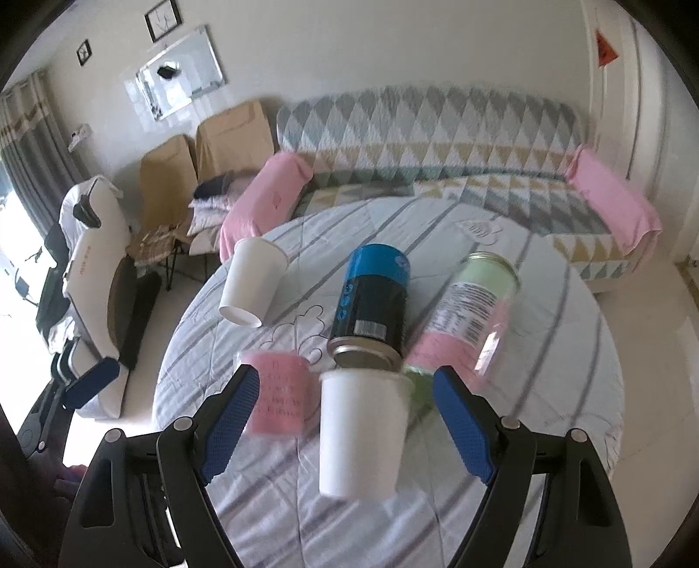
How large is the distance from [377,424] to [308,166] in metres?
1.243

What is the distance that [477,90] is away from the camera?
852mm

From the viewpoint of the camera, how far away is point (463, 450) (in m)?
0.077

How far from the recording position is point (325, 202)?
1115 mm

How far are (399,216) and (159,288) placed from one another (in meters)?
1.898

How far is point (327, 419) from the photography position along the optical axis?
16.8cm

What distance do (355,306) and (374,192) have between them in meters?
1.001

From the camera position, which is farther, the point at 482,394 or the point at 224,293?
the point at 224,293

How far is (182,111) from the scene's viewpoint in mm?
1094

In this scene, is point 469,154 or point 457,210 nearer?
point 457,210

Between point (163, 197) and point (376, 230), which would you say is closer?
point (376, 230)

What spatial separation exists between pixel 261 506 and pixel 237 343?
17.9cm

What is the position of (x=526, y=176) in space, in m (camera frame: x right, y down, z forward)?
(0.880, -0.597, 0.988)

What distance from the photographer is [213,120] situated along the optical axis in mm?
1133

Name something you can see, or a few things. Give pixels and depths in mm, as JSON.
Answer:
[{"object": "patterned sofa", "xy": [437, 130], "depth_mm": 974}, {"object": "pink cup", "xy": [279, 398], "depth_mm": 189}, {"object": "green-lidded jar", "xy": [472, 315], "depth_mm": 181}]

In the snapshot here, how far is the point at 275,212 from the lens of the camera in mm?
929

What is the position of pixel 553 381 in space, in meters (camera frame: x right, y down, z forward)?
(0.190, 0.074, 0.182)

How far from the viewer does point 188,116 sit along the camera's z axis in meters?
1.127
